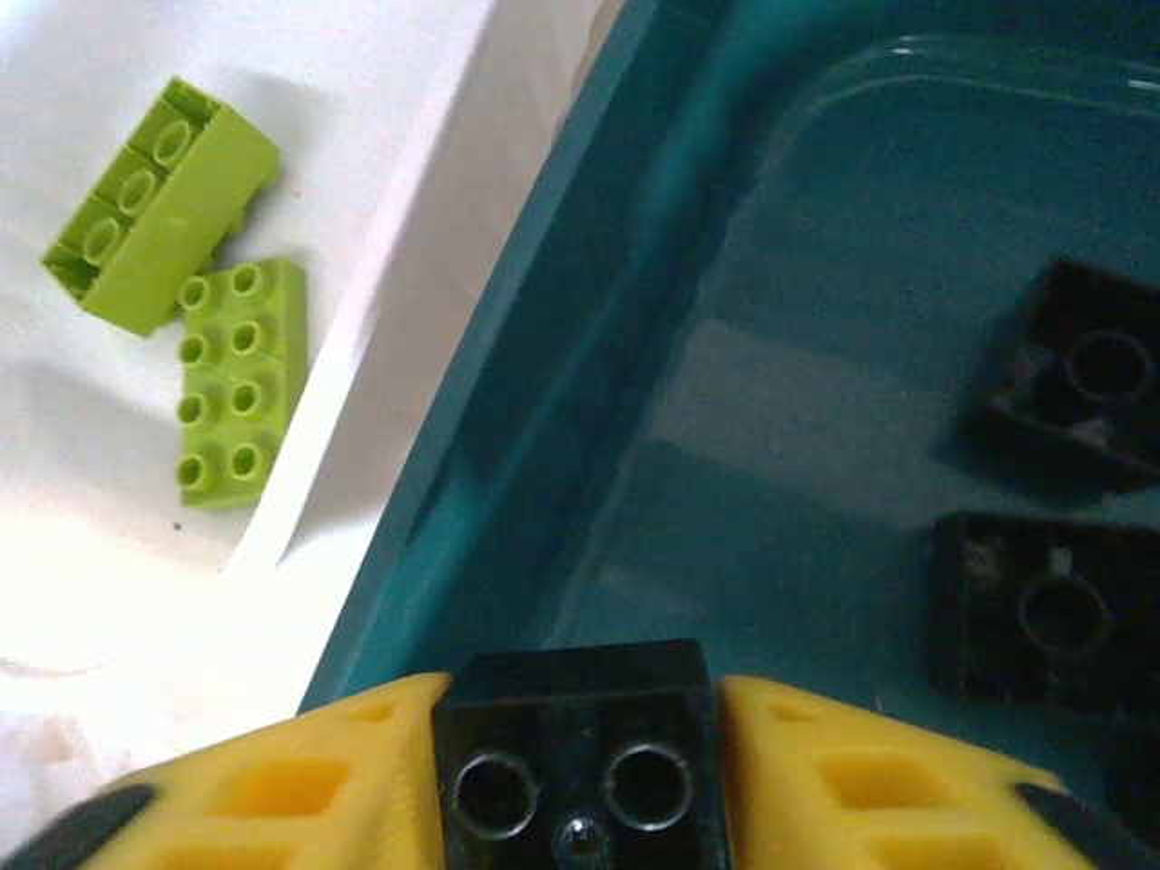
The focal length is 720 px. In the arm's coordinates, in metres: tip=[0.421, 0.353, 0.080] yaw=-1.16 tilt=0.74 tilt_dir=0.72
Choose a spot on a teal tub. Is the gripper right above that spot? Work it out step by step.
Teal tub: pixel (794, 209)
Going straight down, the gripper lands at: (585, 712)
Error right in the picture: about 0.035 m
Error up in the picture: about 0.103 m
Picture right, in the arm's axes = (cos(yaw), sin(yaw)) = (cos(-1.16), sin(-1.16)) = (0.399, -0.917)
Picture up, in the arm's axes = (-sin(yaw), cos(yaw)) = (0.917, 0.399)
Move = error right * picture right + error up * picture up = 0.035 * (0.399, -0.917) + 0.103 * (0.917, 0.399) = (0.108, 0.009) m
Target = tip + move = (0.421, 0.353) + (0.108, 0.009) = (0.529, 0.362) m
Distance to move = sqrt(0.108^2 + 0.009^2) = 0.108 m
Lined up (within 0.02 m)? 0.108 >= 0.02, so no
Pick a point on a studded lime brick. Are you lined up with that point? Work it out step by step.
Studded lime brick: pixel (243, 345)
Going straight down, the gripper lands at: (585, 712)
Error right in the picture: about -0.104 m
Error up in the picture: about 0.080 m
Picture right, in the arm's axes = (cos(yaw), sin(yaw)) = (cos(-1.16), sin(-1.16)) = (0.399, -0.917)
Picture up, in the arm's axes = (-sin(yaw), cos(yaw)) = (0.917, 0.399)
Move = error right * picture right + error up * picture up = -0.104 * (0.399, -0.917) + 0.080 * (0.917, 0.399) = (0.032, 0.127) m
Target = tip + move = (0.421, 0.353) + (0.032, 0.127) = (0.453, 0.480) m
Distance to move = sqrt(0.032^2 + 0.127^2) = 0.131 m
Lined up (within 0.02 m)? 0.131 >= 0.02, so no
